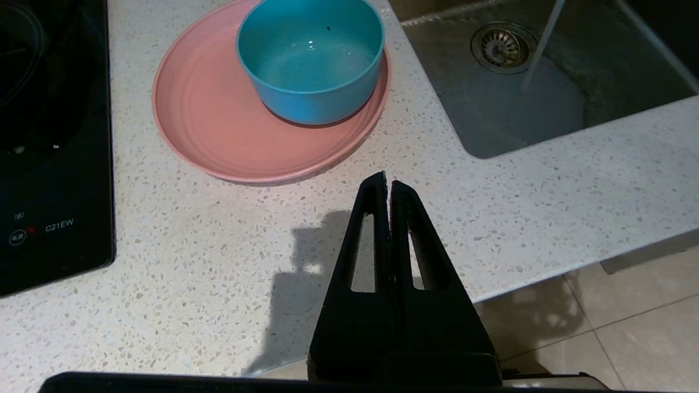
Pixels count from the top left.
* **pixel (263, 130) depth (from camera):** 31 centimeters
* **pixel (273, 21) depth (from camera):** 31 centimeters
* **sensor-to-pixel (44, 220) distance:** 28 centimeters
